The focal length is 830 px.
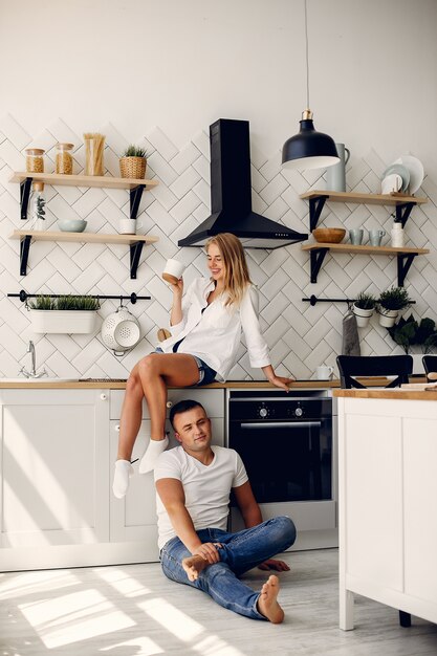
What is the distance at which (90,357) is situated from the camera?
441 cm

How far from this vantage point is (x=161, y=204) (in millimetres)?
4609

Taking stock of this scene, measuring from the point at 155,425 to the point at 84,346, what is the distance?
0.87 metres

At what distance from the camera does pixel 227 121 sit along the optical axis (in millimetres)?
4598

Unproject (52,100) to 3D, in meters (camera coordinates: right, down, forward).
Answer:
(-0.88, -1.21, 4.43)

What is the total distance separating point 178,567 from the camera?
334cm

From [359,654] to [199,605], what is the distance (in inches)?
29.6

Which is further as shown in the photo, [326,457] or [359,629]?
[326,457]

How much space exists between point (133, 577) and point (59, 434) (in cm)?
72

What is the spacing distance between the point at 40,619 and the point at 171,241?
7.54 feet

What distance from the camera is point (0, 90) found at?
4.35m

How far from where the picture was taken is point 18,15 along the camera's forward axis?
14.4ft

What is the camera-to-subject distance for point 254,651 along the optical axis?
256 cm

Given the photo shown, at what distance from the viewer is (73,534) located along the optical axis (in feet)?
12.3

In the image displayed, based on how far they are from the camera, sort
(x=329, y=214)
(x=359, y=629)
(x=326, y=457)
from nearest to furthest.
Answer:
(x=359, y=629), (x=326, y=457), (x=329, y=214)

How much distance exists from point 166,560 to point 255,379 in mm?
1468

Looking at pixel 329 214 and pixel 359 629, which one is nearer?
pixel 359 629

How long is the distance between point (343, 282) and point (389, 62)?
1.44m

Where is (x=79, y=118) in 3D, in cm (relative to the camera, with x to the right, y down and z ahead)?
(-75, -112, 447)

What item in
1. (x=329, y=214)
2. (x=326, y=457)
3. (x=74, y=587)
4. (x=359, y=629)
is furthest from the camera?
(x=329, y=214)

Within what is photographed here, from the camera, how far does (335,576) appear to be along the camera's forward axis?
3.55 metres

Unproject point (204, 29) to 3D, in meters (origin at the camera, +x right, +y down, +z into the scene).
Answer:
(-0.08, -1.70, 4.76)

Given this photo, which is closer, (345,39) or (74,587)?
(74,587)
